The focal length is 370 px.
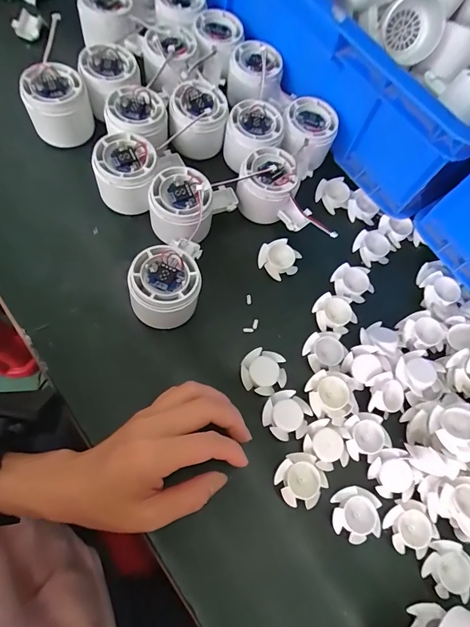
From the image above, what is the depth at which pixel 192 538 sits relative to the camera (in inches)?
11.15

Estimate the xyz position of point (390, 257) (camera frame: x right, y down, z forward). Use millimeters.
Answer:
(166, -59, 397)

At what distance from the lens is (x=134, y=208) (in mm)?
365

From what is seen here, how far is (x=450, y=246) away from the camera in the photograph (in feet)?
1.22

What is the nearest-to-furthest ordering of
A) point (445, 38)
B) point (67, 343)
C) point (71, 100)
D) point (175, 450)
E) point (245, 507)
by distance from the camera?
point (175, 450) → point (245, 507) → point (67, 343) → point (71, 100) → point (445, 38)

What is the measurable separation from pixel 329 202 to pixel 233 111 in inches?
5.37

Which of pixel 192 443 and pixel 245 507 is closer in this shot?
pixel 192 443

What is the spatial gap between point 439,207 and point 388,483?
0.26 metres

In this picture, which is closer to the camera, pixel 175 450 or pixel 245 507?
pixel 175 450

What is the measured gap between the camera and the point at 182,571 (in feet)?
0.91

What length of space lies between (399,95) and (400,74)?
1.6 cm

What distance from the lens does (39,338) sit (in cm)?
32.1

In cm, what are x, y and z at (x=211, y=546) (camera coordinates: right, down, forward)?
(-1.9, 18.3, 28.7)

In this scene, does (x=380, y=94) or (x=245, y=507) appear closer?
(x=245, y=507)

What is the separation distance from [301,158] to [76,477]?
14.04 inches

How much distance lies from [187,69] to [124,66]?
0.06m

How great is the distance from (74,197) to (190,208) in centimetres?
11.8

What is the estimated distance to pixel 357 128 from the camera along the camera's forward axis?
38.6 centimetres

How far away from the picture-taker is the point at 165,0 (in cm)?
46.8

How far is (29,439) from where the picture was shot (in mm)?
285

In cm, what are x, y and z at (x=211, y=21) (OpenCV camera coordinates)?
(-2.8, -34.2, 44.6)

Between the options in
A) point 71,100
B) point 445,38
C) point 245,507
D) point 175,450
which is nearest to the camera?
point 175,450

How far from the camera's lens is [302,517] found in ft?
0.98
